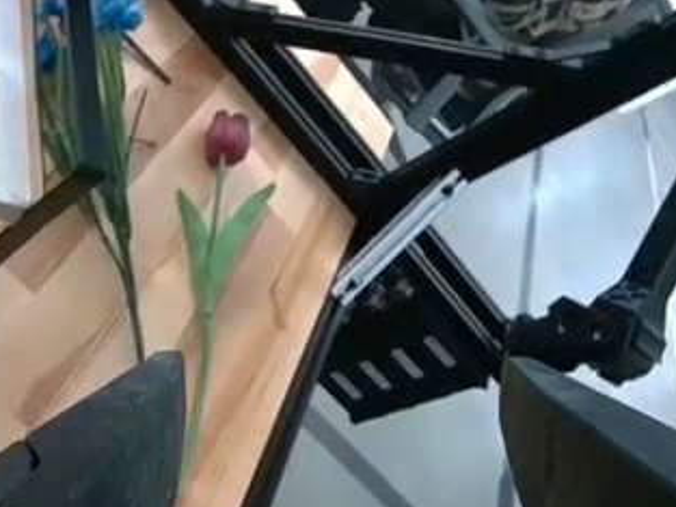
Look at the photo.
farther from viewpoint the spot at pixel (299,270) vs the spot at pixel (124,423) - The spot at pixel (299,270)
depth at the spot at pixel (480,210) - 3056 mm
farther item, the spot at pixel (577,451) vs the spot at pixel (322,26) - The spot at pixel (322,26)
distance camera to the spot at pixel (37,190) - 236 mm
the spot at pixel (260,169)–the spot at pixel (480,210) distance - 2553 mm
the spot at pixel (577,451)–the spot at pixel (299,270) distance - 497 mm
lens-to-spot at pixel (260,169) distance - 595 mm
